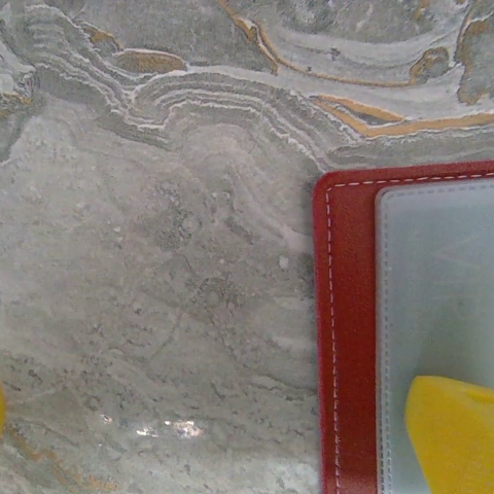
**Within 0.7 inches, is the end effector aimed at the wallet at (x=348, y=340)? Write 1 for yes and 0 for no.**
0

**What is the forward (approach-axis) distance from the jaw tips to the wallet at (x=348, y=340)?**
0.4 inches

